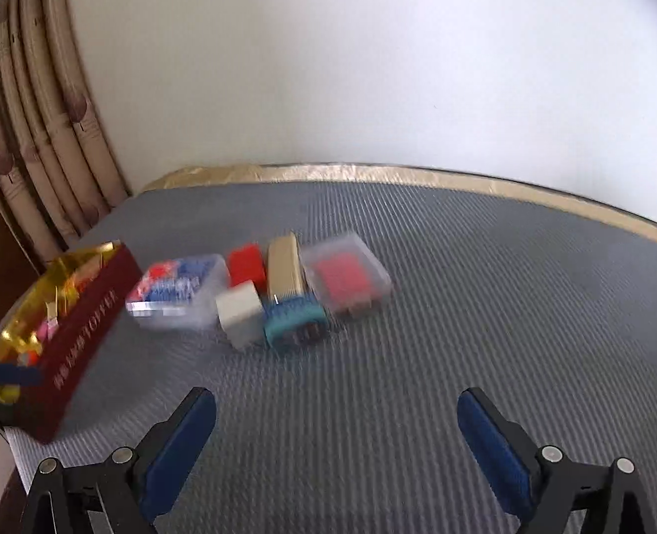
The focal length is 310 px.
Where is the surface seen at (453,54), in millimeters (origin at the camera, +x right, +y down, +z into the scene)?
(157, -283, 301)

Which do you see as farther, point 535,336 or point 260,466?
point 535,336

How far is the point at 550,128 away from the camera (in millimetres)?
294

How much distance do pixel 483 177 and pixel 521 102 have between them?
12.4 cm

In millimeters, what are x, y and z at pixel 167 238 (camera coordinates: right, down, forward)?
(-224, -45, 384)

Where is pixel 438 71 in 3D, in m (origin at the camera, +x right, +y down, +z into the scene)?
(0.142, -0.266, 0.329)

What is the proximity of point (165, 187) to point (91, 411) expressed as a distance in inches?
21.33

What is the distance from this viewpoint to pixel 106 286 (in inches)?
10.45

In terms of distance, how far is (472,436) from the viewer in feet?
0.269

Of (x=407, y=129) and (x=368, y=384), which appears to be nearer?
(x=368, y=384)

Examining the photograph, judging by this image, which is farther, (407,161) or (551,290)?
(407,161)

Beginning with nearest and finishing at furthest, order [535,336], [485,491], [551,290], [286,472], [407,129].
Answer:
[485,491], [286,472], [535,336], [551,290], [407,129]

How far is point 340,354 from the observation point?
7.41 inches

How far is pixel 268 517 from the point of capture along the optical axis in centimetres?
11.4

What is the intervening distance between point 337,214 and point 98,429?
0.311m

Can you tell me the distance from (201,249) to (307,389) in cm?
23.0

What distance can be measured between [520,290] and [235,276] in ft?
0.751

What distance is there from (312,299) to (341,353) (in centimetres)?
4.0

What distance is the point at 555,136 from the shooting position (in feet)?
0.969

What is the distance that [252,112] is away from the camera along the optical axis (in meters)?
0.501

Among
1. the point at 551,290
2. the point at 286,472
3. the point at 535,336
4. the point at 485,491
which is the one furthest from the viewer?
the point at 551,290

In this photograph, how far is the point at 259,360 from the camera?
19.6cm

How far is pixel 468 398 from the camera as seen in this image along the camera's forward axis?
0.290ft
